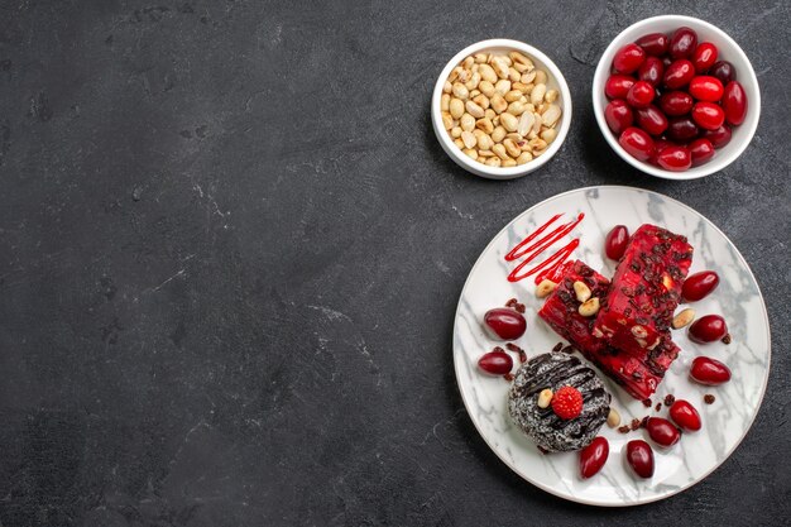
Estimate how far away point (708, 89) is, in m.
0.724
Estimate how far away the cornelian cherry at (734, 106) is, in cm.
72.7
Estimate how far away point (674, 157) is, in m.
0.726
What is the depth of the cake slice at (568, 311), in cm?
72.4
